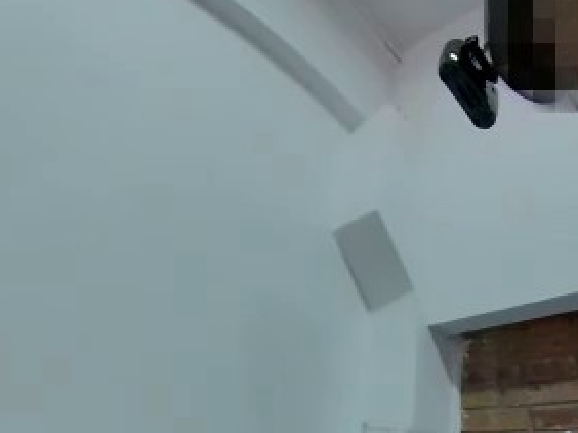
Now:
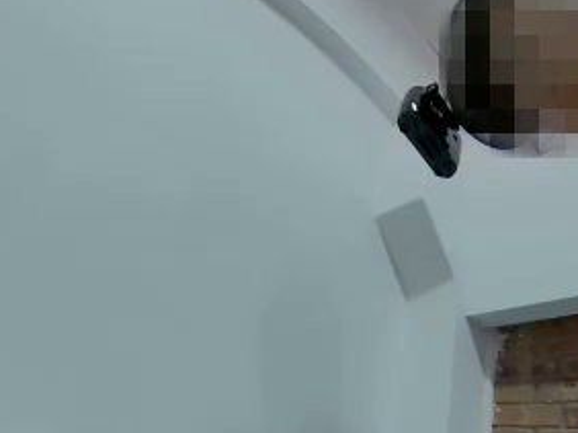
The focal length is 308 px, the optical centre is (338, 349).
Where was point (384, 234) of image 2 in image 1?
[342, 248]
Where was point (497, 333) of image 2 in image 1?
[461, 339]
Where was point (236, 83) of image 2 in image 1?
[183, 104]
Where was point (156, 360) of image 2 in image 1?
[114, 398]
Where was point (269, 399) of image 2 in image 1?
[231, 426]
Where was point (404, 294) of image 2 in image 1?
[366, 306]
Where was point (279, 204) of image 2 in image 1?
[231, 227]
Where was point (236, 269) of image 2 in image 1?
[189, 299]
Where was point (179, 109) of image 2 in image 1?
[123, 138]
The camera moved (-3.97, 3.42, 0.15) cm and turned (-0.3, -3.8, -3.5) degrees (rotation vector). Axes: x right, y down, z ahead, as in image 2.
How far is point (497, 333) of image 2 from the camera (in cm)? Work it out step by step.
In image 1: (461, 339)
Lens distortion: too large to triangulate
Estimated depth ≈ 78.0 cm
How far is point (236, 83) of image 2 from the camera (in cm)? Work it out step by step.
In image 1: (183, 104)
Lens distortion: too large to triangulate
Estimated depth ≈ 51.6 cm
